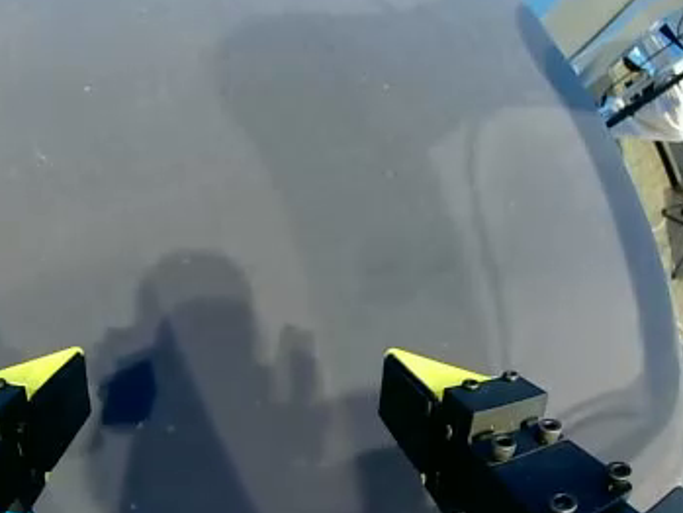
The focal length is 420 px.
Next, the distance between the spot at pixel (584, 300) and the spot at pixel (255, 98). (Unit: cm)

34 centimeters

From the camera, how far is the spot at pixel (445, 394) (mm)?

86 millimeters

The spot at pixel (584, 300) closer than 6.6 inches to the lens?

nope

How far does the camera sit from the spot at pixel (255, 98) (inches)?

11 inches

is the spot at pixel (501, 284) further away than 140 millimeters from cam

yep

